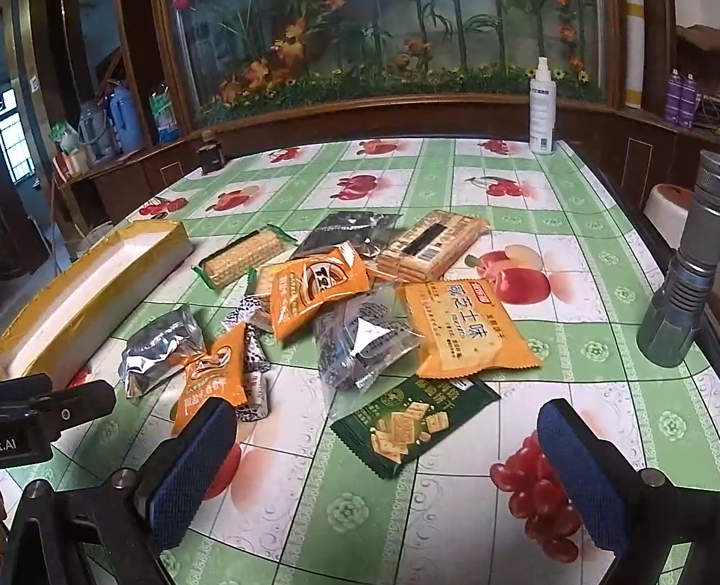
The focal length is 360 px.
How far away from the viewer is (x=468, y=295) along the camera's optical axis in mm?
262

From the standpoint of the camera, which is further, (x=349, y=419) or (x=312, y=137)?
(x=312, y=137)

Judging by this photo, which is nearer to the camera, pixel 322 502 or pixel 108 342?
pixel 322 502

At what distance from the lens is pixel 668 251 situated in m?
0.288

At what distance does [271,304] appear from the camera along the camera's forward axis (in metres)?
0.289

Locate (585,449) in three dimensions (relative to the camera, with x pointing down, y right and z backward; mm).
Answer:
(39, 55, -71)

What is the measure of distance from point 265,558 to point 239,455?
0.071m

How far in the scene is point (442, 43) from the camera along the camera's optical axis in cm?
109.8

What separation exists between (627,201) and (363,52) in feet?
3.885

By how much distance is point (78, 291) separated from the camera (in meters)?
0.416

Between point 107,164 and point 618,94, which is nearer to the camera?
point 618,94

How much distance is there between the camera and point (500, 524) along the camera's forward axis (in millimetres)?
149

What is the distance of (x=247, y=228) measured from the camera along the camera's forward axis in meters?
0.455

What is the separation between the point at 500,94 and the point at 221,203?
1.102 metres

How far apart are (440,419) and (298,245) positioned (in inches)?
10.20

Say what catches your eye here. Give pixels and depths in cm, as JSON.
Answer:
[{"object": "small dark box", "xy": [210, 155], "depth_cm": 70.9}, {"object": "white spray bottle", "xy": [542, 105], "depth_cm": 49.1}, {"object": "dark green cracker pack", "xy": [414, 424], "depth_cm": 19.9}, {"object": "grey metal flashlight", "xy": [691, 262], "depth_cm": 15.5}, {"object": "orange cheese-cracker pack", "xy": [467, 329], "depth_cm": 23.2}]

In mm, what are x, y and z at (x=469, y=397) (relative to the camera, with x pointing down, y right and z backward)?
(64, 66, -207)

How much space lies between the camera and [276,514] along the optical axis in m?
0.173
